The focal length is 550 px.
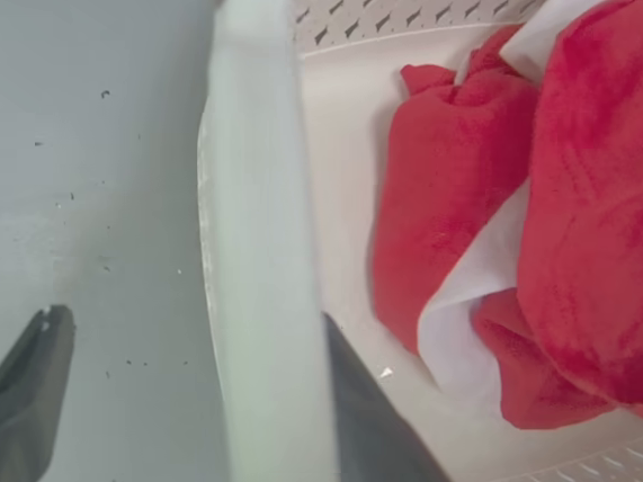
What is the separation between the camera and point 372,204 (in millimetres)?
252

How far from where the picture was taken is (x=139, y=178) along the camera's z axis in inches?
8.82

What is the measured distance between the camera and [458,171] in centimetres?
22.5

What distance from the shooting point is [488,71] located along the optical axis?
0.230m

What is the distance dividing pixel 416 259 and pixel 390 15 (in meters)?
0.093

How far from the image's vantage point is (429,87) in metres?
0.241

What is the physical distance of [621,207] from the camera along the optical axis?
21.2 cm

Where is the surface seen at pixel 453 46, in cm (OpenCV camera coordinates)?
(5.2, -7.9, 24.7)

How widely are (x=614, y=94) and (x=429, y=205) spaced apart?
6.8cm

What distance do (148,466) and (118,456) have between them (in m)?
0.014

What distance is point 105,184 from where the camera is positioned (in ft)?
0.725

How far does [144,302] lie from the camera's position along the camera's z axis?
225 millimetres

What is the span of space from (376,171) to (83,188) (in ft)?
0.411

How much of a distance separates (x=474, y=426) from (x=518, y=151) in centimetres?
12.7

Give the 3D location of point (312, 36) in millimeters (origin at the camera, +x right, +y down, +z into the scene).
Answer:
(-4, -77, 219)

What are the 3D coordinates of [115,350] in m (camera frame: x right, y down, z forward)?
(-0.087, 0.047, 0.222)

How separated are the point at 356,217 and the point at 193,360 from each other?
0.094m

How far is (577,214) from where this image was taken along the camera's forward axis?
0.702 ft
